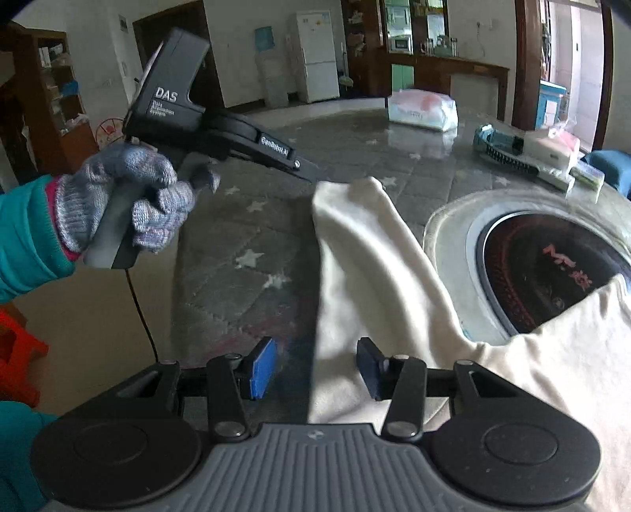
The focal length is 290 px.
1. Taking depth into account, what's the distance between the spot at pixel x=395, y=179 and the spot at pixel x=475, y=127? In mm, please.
~340 mm
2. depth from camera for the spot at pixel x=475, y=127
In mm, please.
I'd estimate 490 mm.
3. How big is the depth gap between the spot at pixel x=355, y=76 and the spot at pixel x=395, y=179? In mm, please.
3241 mm, approximately.
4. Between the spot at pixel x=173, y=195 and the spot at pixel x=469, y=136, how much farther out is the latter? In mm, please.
by 266 mm
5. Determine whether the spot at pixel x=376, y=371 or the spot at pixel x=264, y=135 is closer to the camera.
The spot at pixel x=376, y=371 is closer.
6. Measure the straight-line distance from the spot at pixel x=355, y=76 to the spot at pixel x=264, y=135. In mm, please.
My estimate is 4467 mm.
